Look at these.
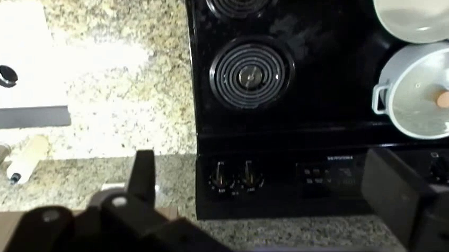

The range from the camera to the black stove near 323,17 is 1.020 m.
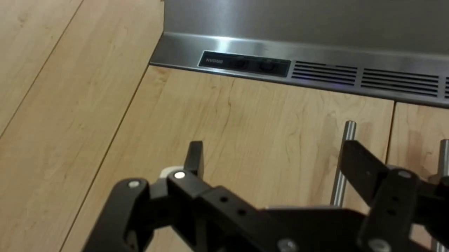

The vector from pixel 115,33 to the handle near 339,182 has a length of 0.483 m.
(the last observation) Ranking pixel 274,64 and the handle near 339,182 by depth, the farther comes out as pixel 274,64.
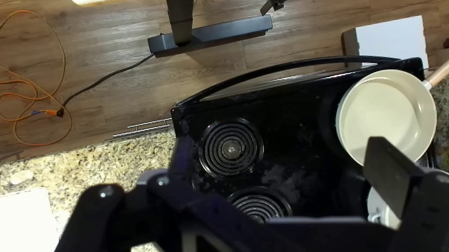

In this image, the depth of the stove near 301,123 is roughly 0.927 m.
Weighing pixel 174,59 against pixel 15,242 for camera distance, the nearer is pixel 15,242.
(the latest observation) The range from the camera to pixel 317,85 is 0.922 m.
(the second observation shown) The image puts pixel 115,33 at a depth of 0.514 m.
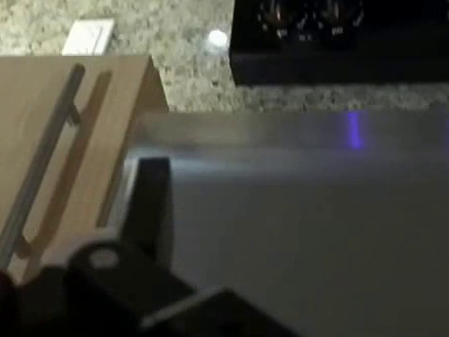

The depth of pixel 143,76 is 0.646 m.
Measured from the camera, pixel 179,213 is 0.383 m away.
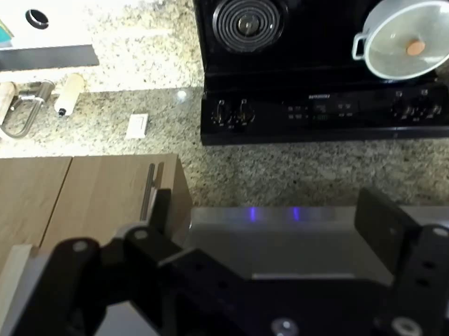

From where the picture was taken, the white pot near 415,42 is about 0.994 m away.
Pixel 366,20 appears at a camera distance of 1.059 m.
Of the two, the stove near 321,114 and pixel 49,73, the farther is pixel 49,73.
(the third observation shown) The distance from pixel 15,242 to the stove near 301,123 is 0.880 m.
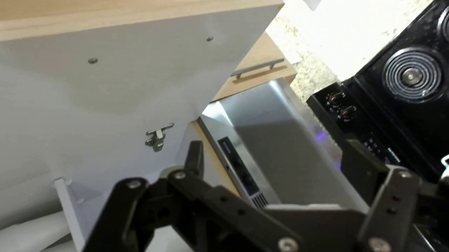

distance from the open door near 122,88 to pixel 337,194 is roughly 0.433 m
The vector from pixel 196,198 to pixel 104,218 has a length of 0.032 m.
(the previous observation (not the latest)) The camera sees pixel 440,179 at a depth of 1.043 m.
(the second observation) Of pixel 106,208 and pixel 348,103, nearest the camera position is pixel 106,208.
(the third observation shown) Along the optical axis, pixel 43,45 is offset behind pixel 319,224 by 1.480 m.
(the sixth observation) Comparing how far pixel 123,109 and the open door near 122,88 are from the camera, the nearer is the open door near 122,88.
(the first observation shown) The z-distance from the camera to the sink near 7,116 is 1.239 m.
